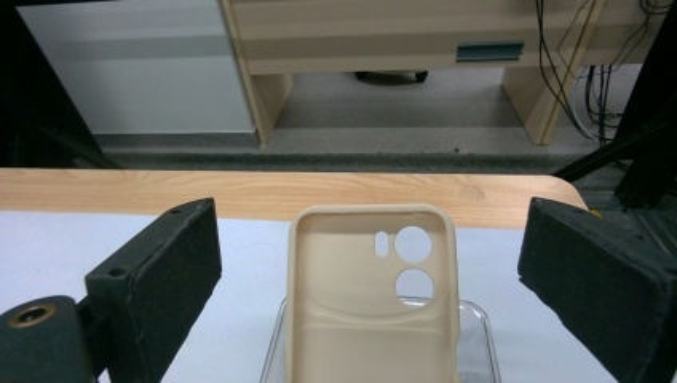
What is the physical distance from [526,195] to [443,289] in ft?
0.747

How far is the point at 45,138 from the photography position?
1.240 metres

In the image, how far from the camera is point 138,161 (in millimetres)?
1543

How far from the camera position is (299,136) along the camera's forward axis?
5.206ft

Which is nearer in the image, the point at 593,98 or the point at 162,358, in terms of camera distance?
the point at 162,358

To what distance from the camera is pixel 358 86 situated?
1.910 metres

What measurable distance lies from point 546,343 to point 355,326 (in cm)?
13.7

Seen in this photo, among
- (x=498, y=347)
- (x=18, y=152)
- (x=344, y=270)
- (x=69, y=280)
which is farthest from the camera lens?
(x=18, y=152)

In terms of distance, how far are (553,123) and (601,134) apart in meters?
0.197

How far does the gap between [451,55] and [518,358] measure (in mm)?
1184

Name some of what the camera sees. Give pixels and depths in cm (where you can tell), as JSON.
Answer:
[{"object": "clear plastic stand", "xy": [479, 351]}, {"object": "beige phone case", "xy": [371, 311], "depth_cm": 17.0}]

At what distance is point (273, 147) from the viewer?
1.539m

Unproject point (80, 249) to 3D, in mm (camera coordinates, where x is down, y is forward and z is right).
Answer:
(54, 317, -237)

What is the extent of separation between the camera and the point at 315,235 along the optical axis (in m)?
0.181

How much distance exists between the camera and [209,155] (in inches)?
60.49

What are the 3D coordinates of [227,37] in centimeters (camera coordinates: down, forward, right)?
(-55.5, 124.8, -39.8)

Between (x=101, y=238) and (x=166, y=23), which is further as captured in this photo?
(x=166, y=23)

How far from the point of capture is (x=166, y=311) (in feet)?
0.222
